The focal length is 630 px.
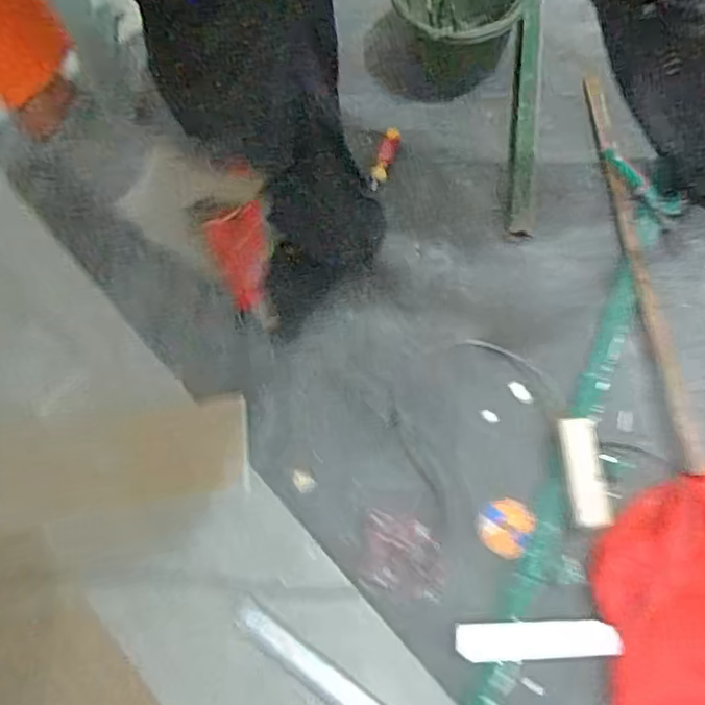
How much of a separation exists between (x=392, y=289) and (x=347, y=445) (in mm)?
285

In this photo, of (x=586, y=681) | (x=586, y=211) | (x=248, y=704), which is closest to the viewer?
(x=586, y=681)

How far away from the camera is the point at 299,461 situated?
1.046 m

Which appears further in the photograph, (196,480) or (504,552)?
(196,480)

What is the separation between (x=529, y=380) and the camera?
1.029 m

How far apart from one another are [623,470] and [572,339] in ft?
0.822

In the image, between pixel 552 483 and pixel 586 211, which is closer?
pixel 552 483

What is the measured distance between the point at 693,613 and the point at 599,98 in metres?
0.947

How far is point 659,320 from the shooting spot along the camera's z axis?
971 mm

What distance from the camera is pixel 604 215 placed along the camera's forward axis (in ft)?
3.619

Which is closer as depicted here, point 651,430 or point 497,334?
point 651,430

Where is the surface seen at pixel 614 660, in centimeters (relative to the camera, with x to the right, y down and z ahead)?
(36.3, 42.5, 81.1)

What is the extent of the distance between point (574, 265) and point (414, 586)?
619mm

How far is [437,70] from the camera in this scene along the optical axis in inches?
49.62

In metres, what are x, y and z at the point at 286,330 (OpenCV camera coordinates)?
(-0.106, -0.038, 1.125)

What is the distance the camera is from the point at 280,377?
110.4 centimetres

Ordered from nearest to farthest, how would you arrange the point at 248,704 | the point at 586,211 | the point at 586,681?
1. the point at 586,681
2. the point at 248,704
3. the point at 586,211

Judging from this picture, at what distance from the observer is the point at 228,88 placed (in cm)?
72.0

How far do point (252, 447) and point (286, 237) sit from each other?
0.373 m

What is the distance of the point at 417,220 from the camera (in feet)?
3.780

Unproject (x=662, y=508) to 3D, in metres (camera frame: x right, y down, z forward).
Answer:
(0.451, 0.227, 0.846)

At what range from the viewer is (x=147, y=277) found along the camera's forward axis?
122.5 centimetres

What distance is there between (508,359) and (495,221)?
273 millimetres
